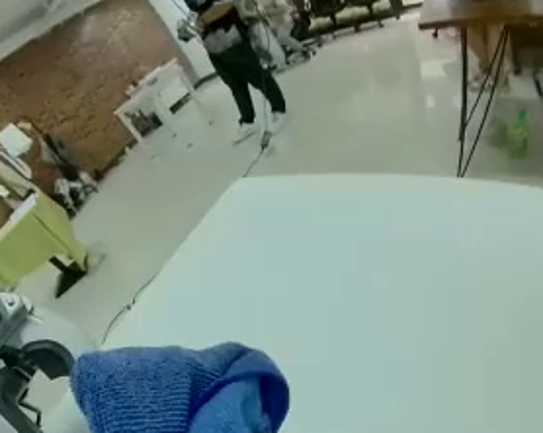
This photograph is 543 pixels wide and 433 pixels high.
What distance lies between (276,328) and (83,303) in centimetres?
223.2

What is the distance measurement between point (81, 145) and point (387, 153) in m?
3.995

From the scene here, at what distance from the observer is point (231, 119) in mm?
3289

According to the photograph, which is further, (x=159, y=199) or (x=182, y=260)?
(x=159, y=199)

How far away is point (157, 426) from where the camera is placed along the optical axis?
6.5 centimetres

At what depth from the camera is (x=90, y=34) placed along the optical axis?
3.874 m

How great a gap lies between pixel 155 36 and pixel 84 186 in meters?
2.878

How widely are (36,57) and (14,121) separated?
103.8cm

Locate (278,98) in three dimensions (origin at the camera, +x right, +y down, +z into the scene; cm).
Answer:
(8.4, -105.5, 271.0)

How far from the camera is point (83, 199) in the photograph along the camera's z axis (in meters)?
3.613

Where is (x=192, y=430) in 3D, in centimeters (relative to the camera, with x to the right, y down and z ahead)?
(-2.1, 6.2, 6.9)

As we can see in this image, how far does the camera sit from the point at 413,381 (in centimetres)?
17.7

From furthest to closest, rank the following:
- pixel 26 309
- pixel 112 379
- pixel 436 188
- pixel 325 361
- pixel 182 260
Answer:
pixel 182 260 > pixel 436 188 > pixel 325 361 > pixel 26 309 > pixel 112 379

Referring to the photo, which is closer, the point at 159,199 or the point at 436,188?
the point at 436,188

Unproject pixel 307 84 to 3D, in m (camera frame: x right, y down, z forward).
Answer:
(0.389, -1.324, 3.050)

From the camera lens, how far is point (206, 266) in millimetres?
357

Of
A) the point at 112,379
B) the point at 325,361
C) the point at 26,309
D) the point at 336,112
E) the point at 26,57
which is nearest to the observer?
the point at 112,379

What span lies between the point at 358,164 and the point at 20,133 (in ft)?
13.625

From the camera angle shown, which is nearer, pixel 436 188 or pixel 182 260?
pixel 436 188

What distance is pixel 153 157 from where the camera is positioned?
3557 millimetres

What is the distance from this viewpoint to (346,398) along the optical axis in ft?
0.599

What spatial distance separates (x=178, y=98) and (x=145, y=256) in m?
3.435

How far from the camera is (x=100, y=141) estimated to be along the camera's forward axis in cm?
399.2
